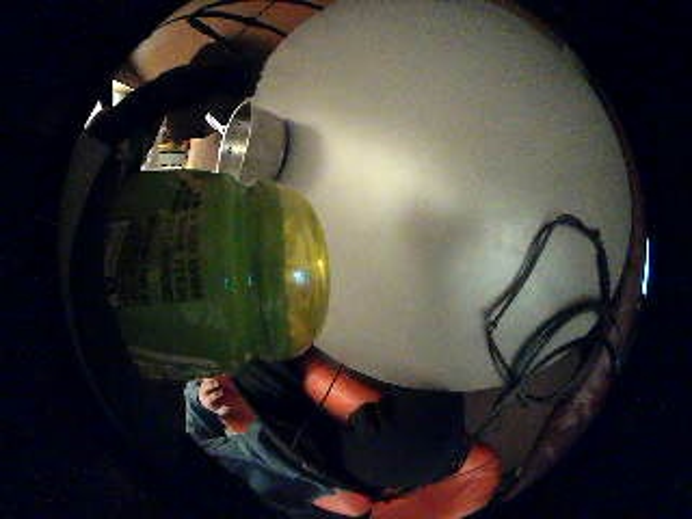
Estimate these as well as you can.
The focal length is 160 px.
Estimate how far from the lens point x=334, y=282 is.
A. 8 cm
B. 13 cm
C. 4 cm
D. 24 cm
D
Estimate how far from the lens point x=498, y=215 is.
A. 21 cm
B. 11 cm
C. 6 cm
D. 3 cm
B
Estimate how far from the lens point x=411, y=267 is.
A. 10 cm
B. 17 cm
B
